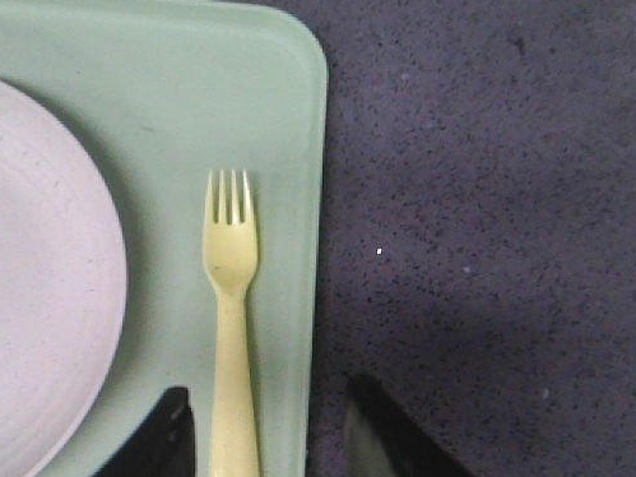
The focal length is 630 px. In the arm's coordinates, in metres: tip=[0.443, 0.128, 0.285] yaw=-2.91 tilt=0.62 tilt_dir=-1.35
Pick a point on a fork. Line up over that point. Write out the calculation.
Fork: at (230, 234)
Going straight down, the gripper lands at: (276, 428)
Offset right in the image ≈ -0.019 m
Offset up in the image ≈ 0.087 m
Image right, in the arm's axes = (cos(yaw), sin(yaw)) = (cos(-2.91), sin(-2.91)) = (-0.973, -0.230)
Image up, in the arm's axes = (-sin(yaw), cos(yaw)) = (0.230, -0.973)
Move = offset right · image right + offset up · image up = -0.019 · (-0.973, -0.230) + 0.087 · (0.230, -0.973) = (0.038, -0.080) m
Target = tip + move = (0.443, 0.128) + (0.038, -0.080) = (0.481, 0.048) m
Length of the move = √(0.038² + (-0.080)²) = 0.089 m
Lined up before the move (within 0.02 m)? 0.089 ≥ 0.02, so no
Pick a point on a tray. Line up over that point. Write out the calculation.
Tray: at (175, 89)
Going straight down, the gripper lands at: (276, 428)
Offset right in the image ≈ -0.045 m
Offset up in the image ≈ 0.159 m
Image right, in the arm's axes = (cos(yaw), sin(yaw)) = (cos(-2.91), sin(-2.91)) = (-0.973, -0.230)
Image up, in the arm's axes = (-sin(yaw), cos(yaw)) = (0.230, -0.973)
Move = offset right · image right + offset up · image up = -0.045 · (-0.973, -0.230) + 0.159 · (0.230, -0.973) = (0.080, -0.144) m
Target = tip + move = (0.443, 0.128) + (0.080, -0.144) = (0.523, -0.016) m
Length of the move = √(0.080² + (-0.144)²) = 0.165 m
Lined up before the move (within 0.02 m)? 0.165 ≥ 0.02, so no
